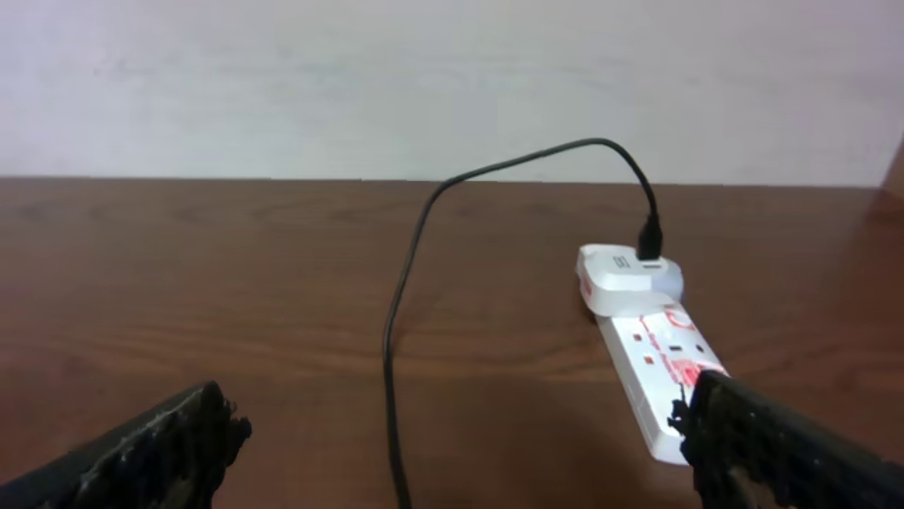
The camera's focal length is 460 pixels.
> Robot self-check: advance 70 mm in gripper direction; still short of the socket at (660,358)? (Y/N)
Y.
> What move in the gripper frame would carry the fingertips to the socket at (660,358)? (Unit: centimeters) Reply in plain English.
The fingertips will meet the socket at (660,358) after a gripper-frame move of 13.7 cm to the right, 11.4 cm down and 17.0 cm forward.
